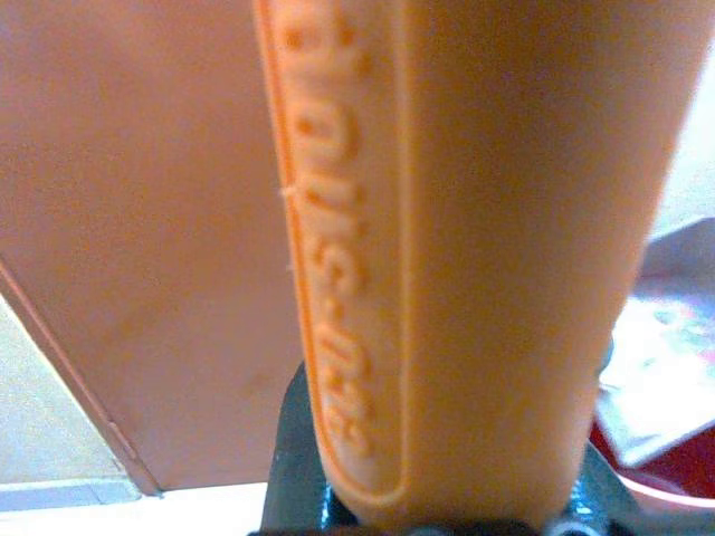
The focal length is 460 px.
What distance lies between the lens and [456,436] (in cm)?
6.2

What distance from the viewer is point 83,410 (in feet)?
2.902

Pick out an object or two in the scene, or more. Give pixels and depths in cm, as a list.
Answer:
- smooth orange broom handle [469,223]: 5.0 cm

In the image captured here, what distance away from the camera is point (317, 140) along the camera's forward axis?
5.3cm

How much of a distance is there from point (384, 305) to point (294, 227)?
1.6 centimetres

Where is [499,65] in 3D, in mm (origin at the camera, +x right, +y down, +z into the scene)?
(13, -19, 43)

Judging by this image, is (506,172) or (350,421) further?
(350,421)

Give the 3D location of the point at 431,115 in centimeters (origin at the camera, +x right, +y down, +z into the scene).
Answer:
(0.7, -1.5, 4.6)

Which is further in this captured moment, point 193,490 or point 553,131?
point 193,490

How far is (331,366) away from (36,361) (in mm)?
976

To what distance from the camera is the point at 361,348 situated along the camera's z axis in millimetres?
62

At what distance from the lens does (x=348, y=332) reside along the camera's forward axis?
6.2cm

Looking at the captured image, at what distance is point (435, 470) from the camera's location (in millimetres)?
65

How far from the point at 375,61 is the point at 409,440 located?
49 mm

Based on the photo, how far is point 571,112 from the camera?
44mm

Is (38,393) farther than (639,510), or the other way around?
(38,393)

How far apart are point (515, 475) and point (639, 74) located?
52mm

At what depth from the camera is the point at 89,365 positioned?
832mm
